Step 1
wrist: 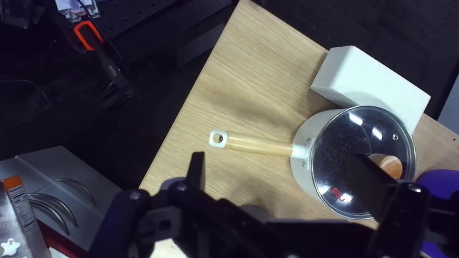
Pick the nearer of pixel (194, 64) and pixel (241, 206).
pixel (241, 206)
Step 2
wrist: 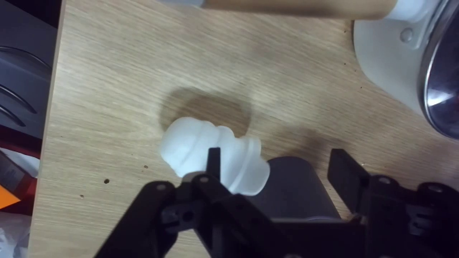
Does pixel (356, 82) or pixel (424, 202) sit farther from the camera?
pixel (356, 82)
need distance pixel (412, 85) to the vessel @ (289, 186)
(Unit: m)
0.132
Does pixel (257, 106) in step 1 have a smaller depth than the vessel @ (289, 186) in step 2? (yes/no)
no
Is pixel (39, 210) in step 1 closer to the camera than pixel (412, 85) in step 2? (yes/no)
no
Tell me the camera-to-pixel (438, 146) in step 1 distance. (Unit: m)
0.511
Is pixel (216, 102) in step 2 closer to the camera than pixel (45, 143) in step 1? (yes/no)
yes
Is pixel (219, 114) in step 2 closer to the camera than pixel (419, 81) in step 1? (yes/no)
yes
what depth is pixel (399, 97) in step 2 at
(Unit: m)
0.188
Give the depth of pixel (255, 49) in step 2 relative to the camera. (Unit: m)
0.219
